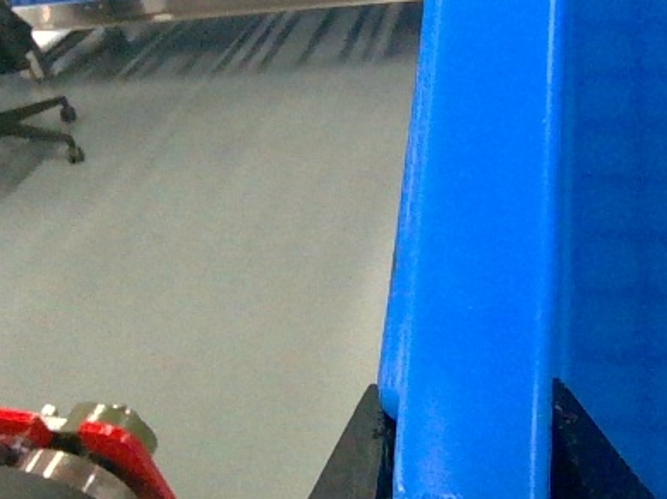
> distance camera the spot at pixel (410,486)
6.9cm.
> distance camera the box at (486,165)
7.7cm.
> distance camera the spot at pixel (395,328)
7.4cm.
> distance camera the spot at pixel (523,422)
6.9cm.
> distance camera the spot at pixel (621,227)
22.4cm.
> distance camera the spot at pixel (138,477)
47.2cm.
